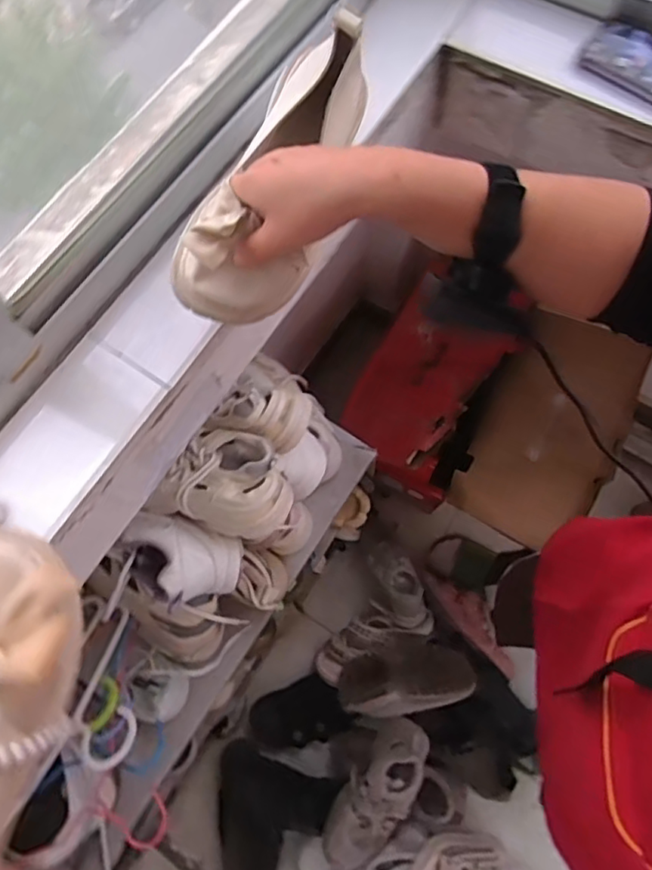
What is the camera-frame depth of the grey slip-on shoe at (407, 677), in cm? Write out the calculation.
Edge pixels: (337, 692), (468, 661)
True size across the view ≈ 26.5 cm
Size in pixels = √((468 - 337)² + (692 - 661)²) = 135 px
Focal length ≈ 580 px
Depth = focal length · true size / size in pixels = 580 · 26.5 / 135 = 113.9 cm
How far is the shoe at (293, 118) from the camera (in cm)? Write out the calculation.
Edge pixels: (360, 17), (178, 303)
True size across the view ≈ 26.9 cm
Size in pixels = √((360 - 178)² + (303 - 17)²) = 339 px
Depth = focal length · true size / size in pixels = 580 · 26.9 / 339 = 46.0 cm
